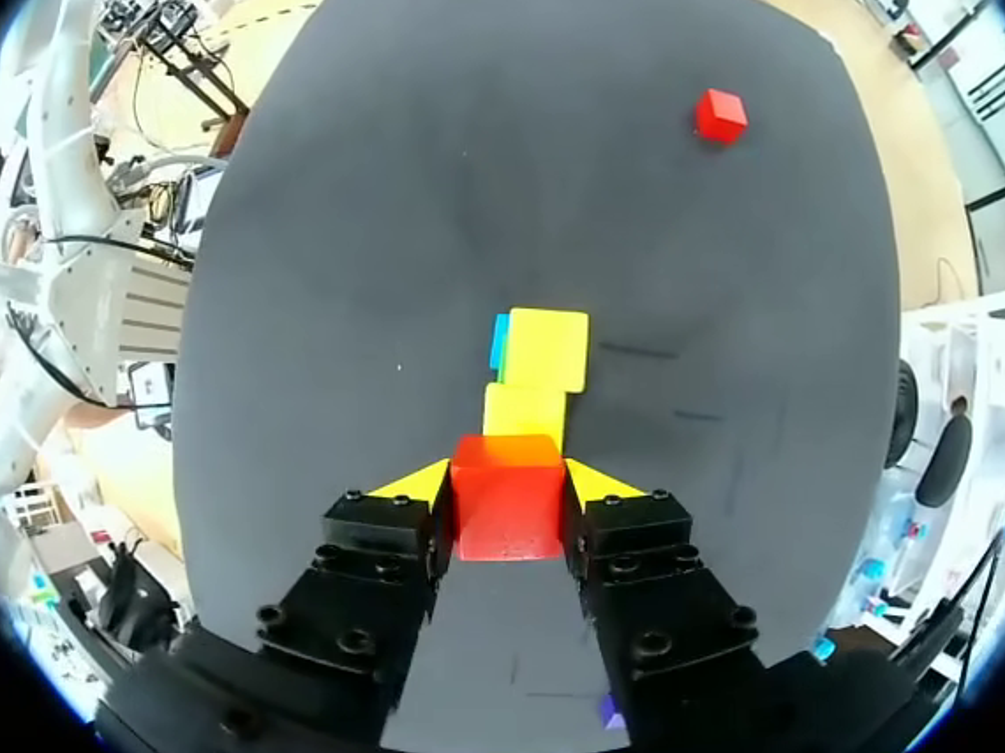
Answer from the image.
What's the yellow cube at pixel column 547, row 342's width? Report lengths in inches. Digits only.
1.2
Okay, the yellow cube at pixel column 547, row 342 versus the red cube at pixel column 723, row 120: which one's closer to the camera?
yellow cube
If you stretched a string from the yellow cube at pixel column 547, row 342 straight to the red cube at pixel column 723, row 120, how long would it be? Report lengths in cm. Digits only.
22.8
